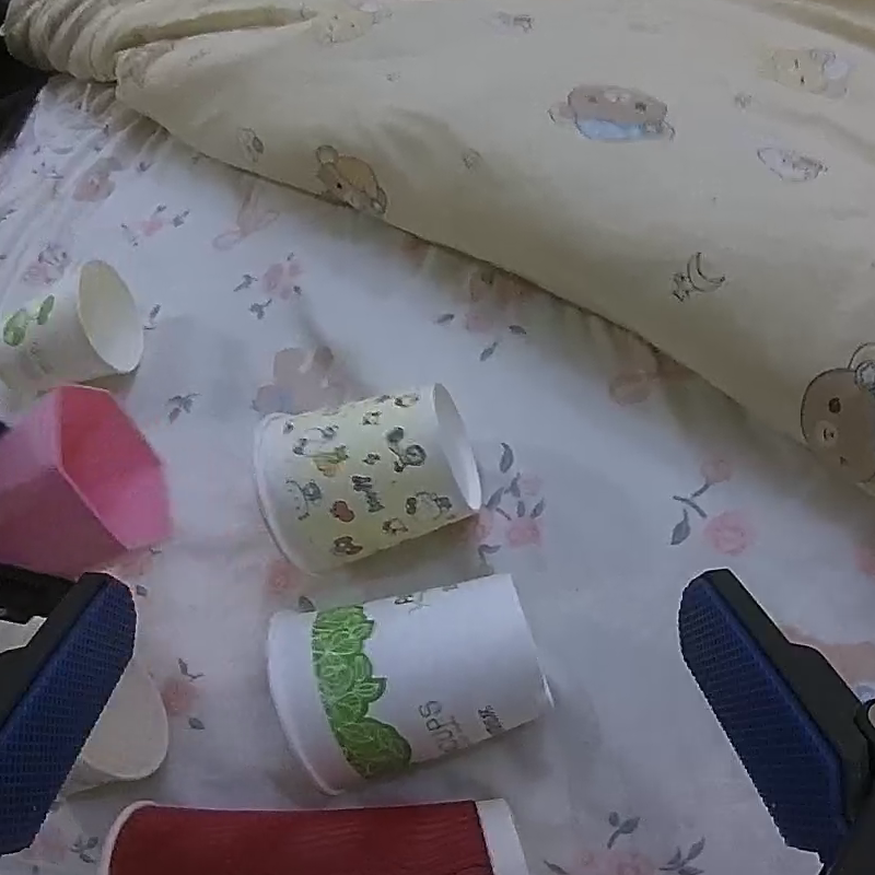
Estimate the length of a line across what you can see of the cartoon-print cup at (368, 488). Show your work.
Real size ≈ 5.6 cm
Opposite edges: (340, 407), (390, 549)
Apparent size = sqrt((390 - 340)^2 + (549 - 407)^2) = 151 px
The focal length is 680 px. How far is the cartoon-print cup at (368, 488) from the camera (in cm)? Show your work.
Depth = focal length * real size / apparent size = 680 * 5.6 / 151 = 25.2 cm
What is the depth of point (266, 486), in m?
0.241
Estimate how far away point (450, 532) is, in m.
0.269
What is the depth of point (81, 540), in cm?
22.0
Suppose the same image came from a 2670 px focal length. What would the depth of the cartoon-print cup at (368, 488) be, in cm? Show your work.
Depth = focal length * real size / apparent size = 2670 * 5.6 / 151 = 99.0 cm
